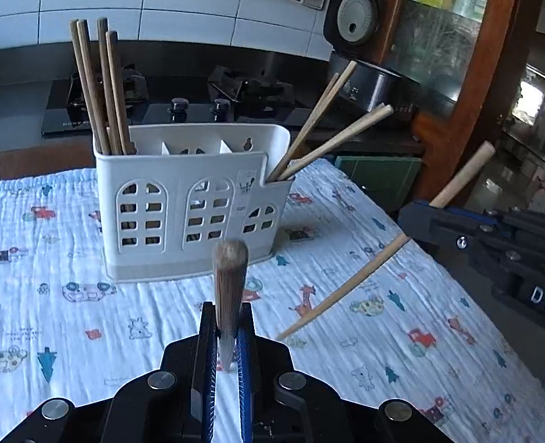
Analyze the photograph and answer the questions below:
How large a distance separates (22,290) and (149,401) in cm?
30.3

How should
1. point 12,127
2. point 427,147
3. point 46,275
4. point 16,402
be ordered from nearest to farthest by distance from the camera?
1. point 16,402
2. point 46,275
3. point 12,127
4. point 427,147

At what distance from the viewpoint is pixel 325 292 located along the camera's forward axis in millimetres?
376

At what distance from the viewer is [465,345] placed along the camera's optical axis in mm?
357

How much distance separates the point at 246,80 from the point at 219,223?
0.763 metres

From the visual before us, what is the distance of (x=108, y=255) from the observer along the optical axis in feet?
0.981

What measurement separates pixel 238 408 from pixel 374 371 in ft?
0.463

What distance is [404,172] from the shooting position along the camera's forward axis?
1057 mm

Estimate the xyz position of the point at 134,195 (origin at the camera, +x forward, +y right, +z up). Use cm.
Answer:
(26.7, -11.4, 2.2)

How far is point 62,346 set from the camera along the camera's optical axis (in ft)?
0.782

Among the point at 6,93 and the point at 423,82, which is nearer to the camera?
the point at 6,93

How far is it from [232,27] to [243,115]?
45.5cm

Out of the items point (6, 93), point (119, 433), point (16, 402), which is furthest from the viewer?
point (6, 93)

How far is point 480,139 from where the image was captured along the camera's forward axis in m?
1.000

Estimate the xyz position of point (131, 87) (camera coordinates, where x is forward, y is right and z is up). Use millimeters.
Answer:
(758, -343, 339)

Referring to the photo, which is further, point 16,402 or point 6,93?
point 6,93

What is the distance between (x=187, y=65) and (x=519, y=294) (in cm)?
115.0

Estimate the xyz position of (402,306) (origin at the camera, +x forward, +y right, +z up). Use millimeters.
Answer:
(388, 160, -101)

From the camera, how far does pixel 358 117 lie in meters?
1.051

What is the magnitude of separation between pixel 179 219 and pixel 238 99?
0.687m

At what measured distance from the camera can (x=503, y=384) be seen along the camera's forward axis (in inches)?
12.37

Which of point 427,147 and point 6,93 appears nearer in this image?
point 6,93

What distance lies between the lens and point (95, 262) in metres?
0.328
